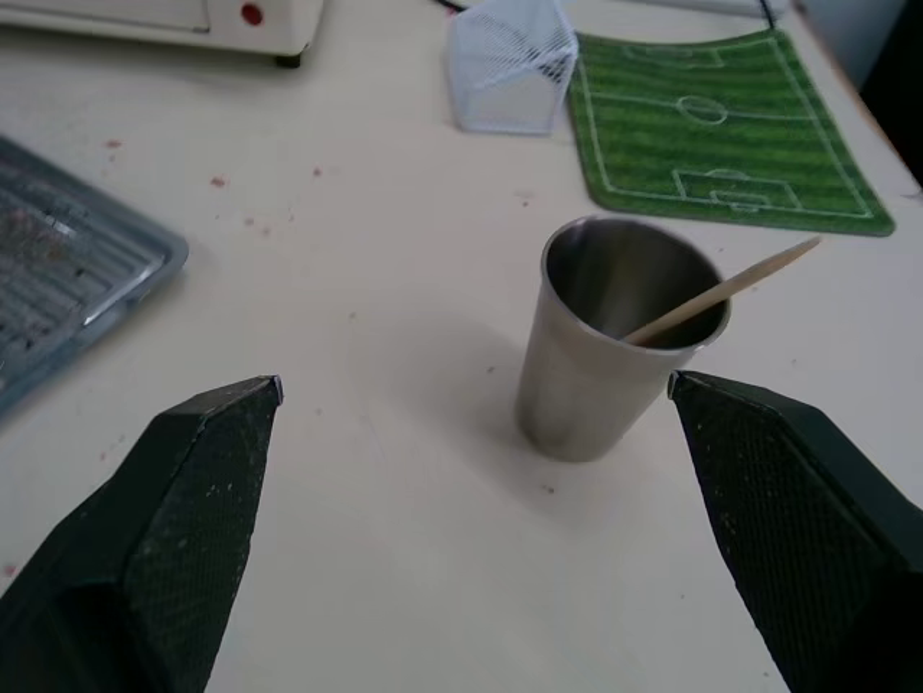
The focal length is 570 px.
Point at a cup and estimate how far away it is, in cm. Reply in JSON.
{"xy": [606, 347], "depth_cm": 19.2}
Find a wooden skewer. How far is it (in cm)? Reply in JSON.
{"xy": [721, 295], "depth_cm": 19.2}
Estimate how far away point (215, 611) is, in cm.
7.3
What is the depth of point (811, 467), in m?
0.068
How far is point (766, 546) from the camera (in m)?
0.076
